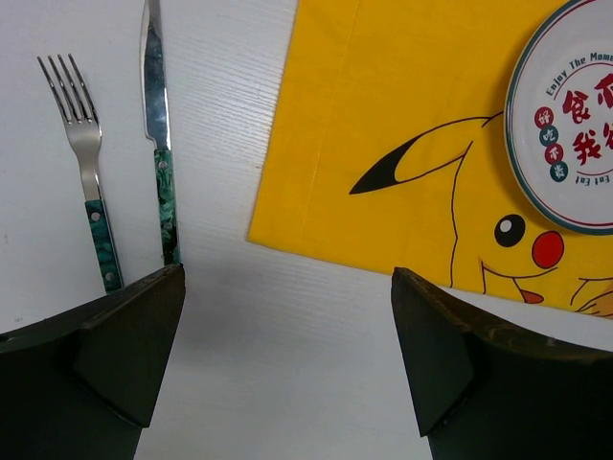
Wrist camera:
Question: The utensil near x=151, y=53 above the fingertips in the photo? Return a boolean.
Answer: True

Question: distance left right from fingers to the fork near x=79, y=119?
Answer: Left: 16 centimetres

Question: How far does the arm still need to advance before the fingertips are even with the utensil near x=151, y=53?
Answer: 19 centimetres

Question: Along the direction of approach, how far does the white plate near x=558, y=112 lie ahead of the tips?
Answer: 20 centimetres

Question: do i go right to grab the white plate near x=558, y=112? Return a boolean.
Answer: True

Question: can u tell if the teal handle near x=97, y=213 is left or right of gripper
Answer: Left

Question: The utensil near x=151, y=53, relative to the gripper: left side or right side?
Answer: Left

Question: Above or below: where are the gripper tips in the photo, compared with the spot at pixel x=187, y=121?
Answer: Below

